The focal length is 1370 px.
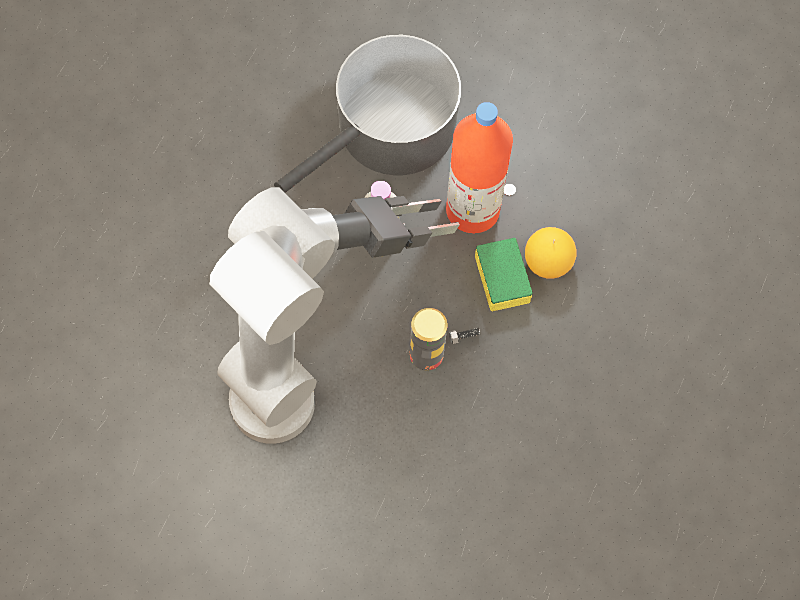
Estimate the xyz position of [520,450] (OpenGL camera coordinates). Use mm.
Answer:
(183, -228, -2076)

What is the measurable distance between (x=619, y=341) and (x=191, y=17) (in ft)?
3.02

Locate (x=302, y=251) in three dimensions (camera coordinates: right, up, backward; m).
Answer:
(-0.127, 0.063, -1.786)

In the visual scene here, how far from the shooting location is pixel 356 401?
2.10 m

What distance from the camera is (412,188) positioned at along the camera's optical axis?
2.24 meters

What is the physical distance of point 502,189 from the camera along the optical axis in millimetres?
2118

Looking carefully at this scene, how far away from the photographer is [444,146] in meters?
2.24

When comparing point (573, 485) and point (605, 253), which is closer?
point (573, 485)

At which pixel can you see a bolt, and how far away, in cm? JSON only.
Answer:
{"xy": [462, 334], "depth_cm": 213.2}

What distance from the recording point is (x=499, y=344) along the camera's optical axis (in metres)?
2.14

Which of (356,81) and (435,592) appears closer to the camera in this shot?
(435,592)

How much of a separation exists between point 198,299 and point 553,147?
637mm

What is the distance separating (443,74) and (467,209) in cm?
26.1

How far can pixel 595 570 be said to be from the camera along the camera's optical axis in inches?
79.03

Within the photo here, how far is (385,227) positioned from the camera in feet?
6.36

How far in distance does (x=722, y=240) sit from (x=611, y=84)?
0.33 meters

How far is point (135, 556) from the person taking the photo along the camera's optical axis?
200.5cm

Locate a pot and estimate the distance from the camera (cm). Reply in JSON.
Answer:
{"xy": [391, 108], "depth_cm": 229.6}

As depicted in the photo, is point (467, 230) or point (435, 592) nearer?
point (435, 592)
